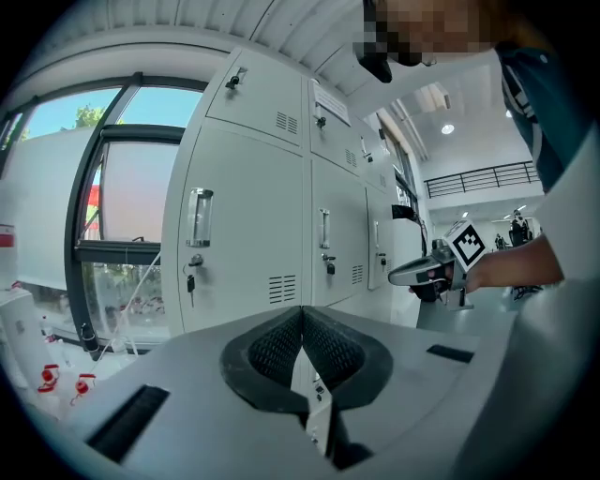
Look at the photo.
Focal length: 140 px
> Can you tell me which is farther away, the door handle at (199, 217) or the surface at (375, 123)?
The surface at (375, 123) sits farther back.
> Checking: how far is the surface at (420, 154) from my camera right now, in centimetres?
Depth: 476.7 centimetres.
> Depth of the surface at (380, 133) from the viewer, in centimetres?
Roughly 205.7 centimetres.
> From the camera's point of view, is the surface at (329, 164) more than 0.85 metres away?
no
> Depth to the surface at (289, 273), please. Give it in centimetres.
33.0 centimetres from the camera.
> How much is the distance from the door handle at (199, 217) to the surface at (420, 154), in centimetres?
~827.6 centimetres
